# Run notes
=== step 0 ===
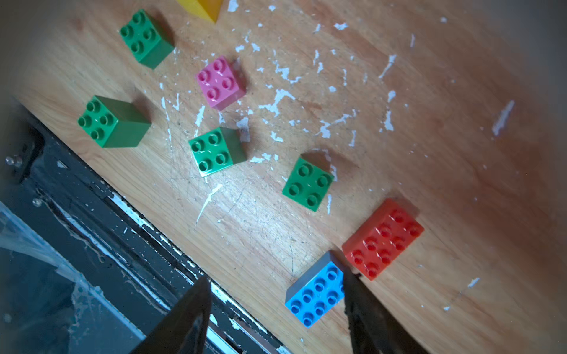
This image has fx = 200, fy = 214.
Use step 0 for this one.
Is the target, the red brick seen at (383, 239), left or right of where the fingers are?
right
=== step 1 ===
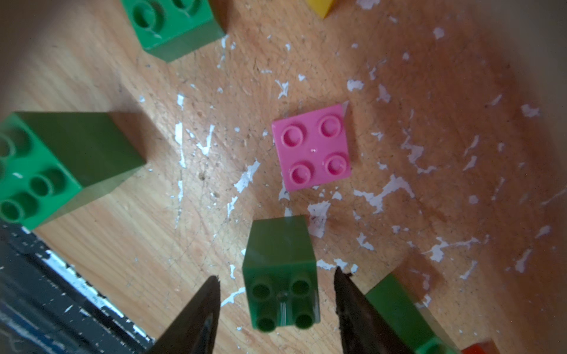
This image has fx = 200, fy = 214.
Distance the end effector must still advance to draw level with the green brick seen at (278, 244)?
approximately 0.7 centimetres
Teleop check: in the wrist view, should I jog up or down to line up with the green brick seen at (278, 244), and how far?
up: 1.9 centimetres
